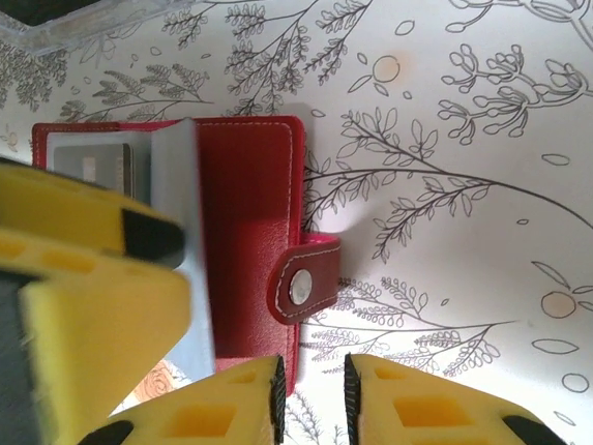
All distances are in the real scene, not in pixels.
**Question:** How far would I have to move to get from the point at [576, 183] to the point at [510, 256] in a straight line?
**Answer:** 3 cm

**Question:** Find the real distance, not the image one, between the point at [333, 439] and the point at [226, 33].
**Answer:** 16 cm

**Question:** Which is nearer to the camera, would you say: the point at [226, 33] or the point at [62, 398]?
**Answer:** The point at [62, 398]

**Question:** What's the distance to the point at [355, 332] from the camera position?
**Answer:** 14 cm

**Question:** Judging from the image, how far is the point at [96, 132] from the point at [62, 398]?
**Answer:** 14 cm

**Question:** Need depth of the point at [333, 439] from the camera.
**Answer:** 15 cm

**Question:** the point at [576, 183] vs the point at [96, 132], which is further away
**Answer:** The point at [96, 132]

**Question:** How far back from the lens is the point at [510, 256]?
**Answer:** 12 cm

